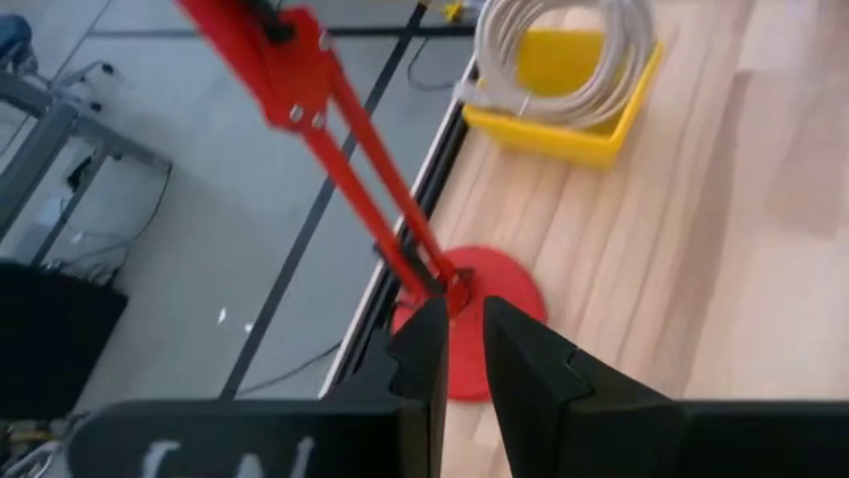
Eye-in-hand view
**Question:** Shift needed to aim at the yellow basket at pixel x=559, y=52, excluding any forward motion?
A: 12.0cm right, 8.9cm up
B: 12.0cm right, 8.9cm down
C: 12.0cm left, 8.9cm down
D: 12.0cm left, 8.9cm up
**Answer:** A

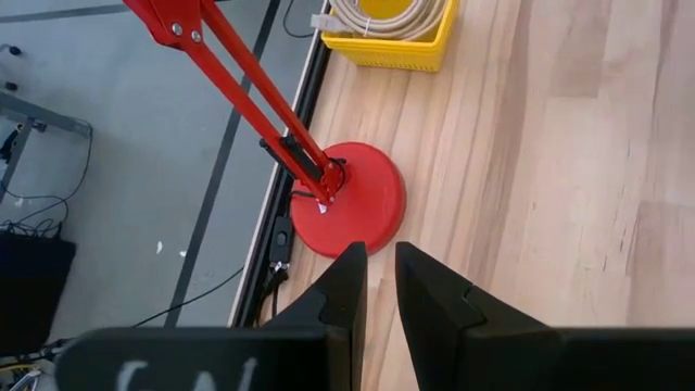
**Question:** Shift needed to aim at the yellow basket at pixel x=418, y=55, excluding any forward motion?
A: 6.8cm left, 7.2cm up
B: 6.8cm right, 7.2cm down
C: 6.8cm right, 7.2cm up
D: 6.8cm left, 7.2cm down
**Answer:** C

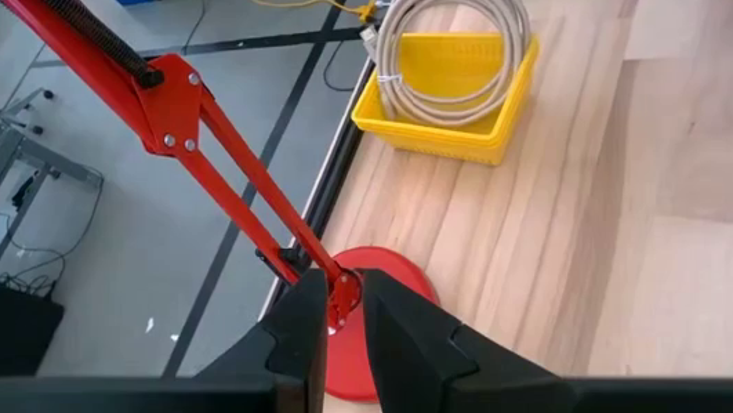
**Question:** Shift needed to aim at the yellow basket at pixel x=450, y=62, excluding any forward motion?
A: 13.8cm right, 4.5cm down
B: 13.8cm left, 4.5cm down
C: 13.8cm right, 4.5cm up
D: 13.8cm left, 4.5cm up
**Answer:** C

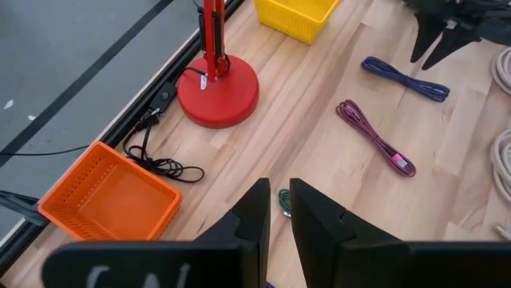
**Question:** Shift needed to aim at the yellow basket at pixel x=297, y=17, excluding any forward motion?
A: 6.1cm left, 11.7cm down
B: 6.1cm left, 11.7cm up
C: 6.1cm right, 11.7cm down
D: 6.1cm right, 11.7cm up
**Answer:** D

